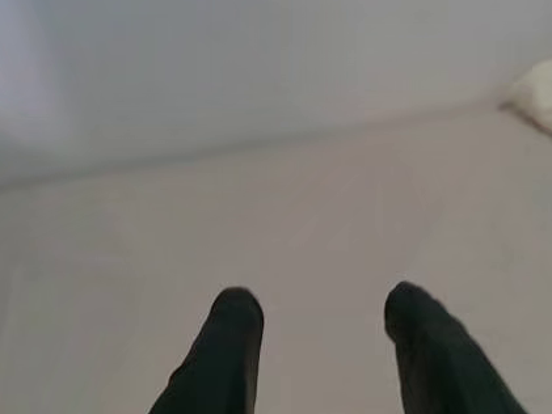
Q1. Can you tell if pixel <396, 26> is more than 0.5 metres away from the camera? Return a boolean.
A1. True

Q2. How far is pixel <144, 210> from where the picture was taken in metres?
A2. About 0.820 metres

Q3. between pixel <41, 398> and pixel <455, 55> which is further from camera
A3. Pixel <455, 55>

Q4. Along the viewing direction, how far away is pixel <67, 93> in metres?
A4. About 0.857 metres

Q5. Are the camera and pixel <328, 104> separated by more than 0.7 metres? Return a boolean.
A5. True

